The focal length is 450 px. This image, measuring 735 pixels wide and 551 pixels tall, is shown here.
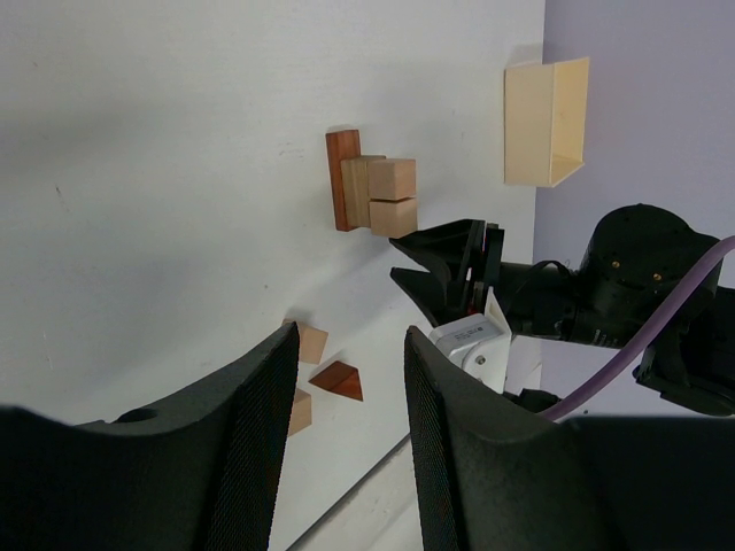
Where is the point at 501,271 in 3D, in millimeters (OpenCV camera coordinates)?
(102, -5, 338)

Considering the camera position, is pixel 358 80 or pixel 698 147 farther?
pixel 698 147

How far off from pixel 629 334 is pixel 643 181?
0.53 m

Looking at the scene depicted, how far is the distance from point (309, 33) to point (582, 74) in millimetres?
508

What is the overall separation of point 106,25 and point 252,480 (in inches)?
10.82

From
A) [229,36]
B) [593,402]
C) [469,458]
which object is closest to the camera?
[469,458]

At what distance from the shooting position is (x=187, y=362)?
1.087ft

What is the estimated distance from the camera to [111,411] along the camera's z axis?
294 mm

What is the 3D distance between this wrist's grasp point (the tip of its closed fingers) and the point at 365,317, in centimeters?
33.9

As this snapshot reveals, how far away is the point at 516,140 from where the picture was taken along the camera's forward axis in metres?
0.66

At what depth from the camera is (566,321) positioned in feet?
1.07

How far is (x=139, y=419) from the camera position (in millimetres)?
71

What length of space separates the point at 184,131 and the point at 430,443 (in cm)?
28.1

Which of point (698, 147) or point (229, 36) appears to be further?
point (698, 147)

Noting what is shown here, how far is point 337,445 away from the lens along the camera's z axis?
1.606 feet

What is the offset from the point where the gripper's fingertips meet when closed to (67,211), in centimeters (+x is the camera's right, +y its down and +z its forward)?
(-16.5, -5.6, 10.6)

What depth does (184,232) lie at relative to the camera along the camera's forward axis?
1.023ft

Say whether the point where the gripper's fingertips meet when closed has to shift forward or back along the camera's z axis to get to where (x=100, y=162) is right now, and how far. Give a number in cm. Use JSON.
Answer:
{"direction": "forward", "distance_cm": 11.4}

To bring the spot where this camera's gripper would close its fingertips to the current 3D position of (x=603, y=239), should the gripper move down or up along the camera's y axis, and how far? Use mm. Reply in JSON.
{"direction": "up", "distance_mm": 41}

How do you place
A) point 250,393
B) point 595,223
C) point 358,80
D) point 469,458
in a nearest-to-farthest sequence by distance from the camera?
1. point 469,458
2. point 250,393
3. point 358,80
4. point 595,223

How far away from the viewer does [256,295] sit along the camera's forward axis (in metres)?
0.37

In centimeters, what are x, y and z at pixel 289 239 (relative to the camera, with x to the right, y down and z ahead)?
(-6.5, -3.4, 38.7)

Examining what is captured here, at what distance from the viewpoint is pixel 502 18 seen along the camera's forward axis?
0.60m

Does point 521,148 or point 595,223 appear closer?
point 521,148

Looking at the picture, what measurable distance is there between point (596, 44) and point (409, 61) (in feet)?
1.37

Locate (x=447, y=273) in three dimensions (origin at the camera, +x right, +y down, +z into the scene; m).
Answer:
(0.060, -0.003, 0.329)

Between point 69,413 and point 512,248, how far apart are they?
672 mm
